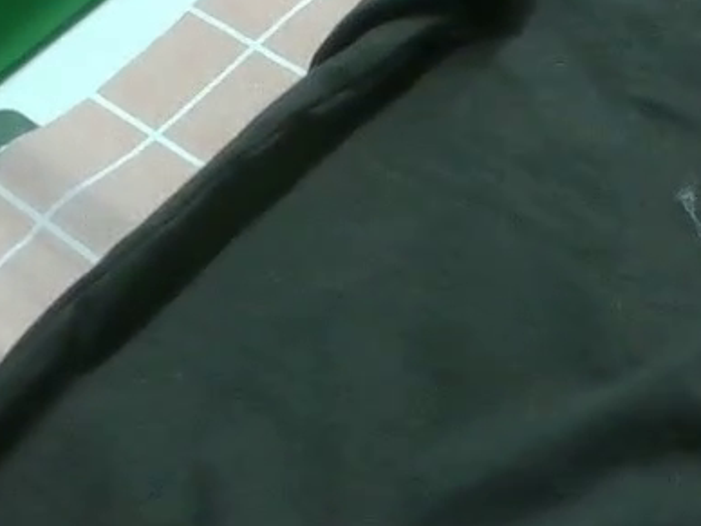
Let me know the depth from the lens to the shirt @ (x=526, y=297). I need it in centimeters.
47.8 centimeters

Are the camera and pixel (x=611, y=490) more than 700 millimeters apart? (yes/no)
No

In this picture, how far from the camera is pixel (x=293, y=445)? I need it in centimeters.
46.7 centimeters

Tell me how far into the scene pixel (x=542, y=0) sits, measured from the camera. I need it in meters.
0.546 meters

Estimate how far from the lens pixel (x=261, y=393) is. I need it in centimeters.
48.1 centimeters

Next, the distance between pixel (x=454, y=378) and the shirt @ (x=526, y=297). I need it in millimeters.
34 millimeters

